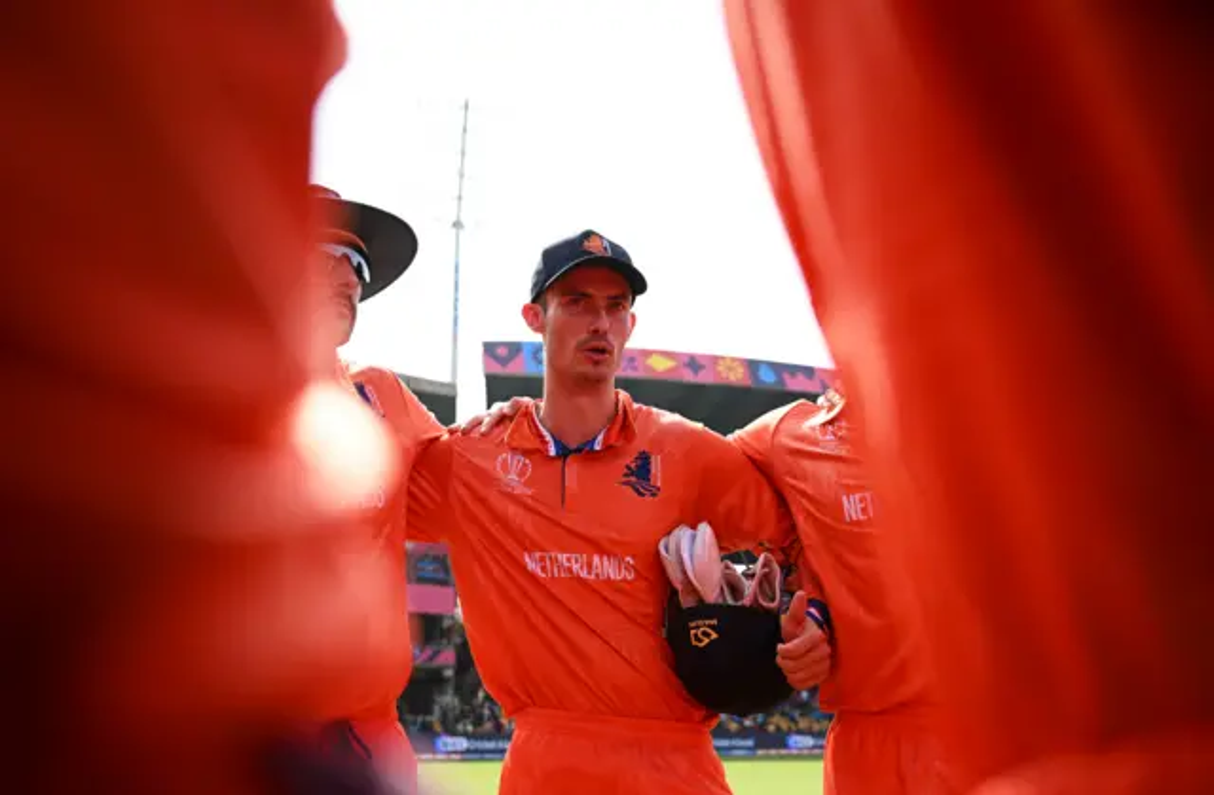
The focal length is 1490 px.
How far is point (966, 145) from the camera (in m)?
1.121
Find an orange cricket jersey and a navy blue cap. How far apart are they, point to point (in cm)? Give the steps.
Orange cricket jersey: pixel (583, 551), depth ≈ 253.0 cm
Navy blue cap: pixel (585, 257), depth ≈ 260.4 cm
Offset across the image ≈ 50.5 cm
Depth offset = 260.4 − 253.0 = 7.4 cm
Straight-line distance = √(offset across the image² + depth offset²) = √(50.5² + 7.4²) = 51.0 cm
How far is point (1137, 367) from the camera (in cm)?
110.9
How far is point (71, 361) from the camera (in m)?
1.082
